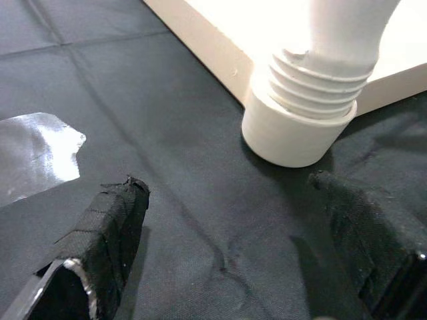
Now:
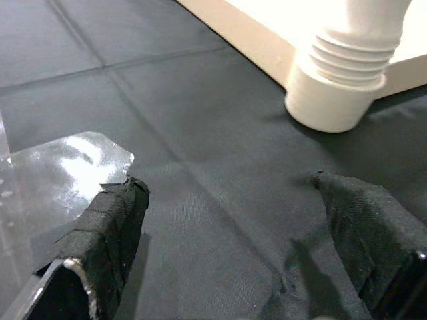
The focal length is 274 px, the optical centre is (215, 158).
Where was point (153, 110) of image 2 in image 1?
[111, 92]
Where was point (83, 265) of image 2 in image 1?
on the gripper
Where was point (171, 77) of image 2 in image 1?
[133, 59]
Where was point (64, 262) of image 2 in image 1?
on the gripper
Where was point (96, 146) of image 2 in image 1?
[47, 128]
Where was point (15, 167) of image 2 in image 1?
out of view
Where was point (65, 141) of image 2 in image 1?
[14, 121]
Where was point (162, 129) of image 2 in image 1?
[118, 112]
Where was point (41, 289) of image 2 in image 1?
on the gripper
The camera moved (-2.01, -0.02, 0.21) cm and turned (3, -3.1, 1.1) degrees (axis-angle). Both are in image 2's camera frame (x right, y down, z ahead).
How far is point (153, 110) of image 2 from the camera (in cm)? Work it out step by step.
Same point in image 1: (111, 92)
Lens distortion: small
Corrected for the turn = (111, 92) rotated by (-3, 3.1, -1.1) degrees = (128, 110)
Shift in x = 128 - 153 = -25 px
Pixels from centre = 128 - 215 = -87 px
Depth = (focal length × move right - pixels from centre × move ahead) / shift = (274 × (-2.01) - (-87) × 0.21) / (-25) = (-550.74 - (-18.27)) / (-25) = -532.47 / (-25) = 21.3 cm
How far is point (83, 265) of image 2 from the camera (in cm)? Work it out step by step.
Same point in image 1: it moves with the camera, so can't triangulate
Estimated depth ≈ 6.1 cm
